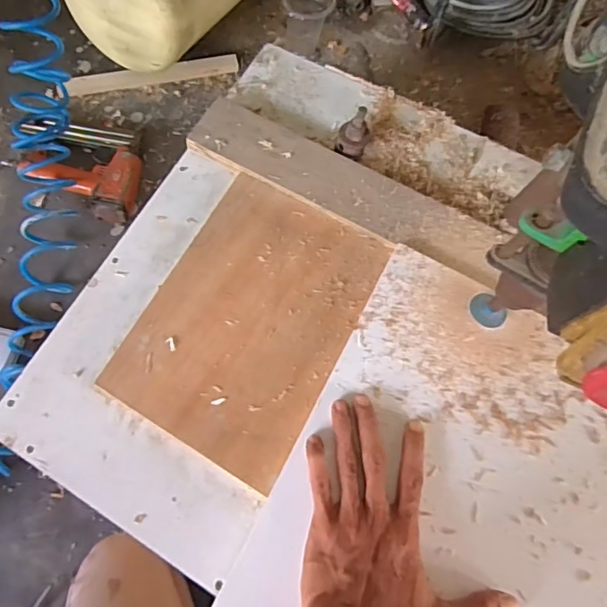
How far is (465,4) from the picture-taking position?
0.89 m

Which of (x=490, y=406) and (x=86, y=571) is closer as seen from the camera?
(x=490, y=406)

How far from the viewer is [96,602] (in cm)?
54.7

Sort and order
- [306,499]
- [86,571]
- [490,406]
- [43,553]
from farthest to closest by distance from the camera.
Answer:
[43,553] → [86,571] → [490,406] → [306,499]

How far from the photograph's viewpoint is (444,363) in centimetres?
53.6

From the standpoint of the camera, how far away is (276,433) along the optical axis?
515 mm

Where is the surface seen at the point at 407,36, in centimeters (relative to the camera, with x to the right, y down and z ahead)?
(19.4, -49.9, 96.7)

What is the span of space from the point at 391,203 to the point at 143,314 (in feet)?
0.95

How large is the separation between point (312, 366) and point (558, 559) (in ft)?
0.80

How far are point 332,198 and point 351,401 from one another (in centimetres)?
21.7

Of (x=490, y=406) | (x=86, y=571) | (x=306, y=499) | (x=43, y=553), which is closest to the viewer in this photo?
(x=306, y=499)

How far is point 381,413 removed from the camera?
0.52 metres

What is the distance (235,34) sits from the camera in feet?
3.04

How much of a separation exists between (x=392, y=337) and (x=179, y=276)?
221 mm

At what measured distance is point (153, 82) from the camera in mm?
869

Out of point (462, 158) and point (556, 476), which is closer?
point (556, 476)

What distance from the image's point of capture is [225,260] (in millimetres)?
558

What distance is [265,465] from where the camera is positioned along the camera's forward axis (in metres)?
0.51

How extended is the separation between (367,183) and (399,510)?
320mm

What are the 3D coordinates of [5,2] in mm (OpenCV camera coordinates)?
(-559, -565, 875)

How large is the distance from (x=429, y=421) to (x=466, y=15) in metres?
0.74

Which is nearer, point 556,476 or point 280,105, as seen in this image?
point 556,476

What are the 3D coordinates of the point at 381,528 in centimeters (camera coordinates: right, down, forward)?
(5.8, 17.4, 46.4)
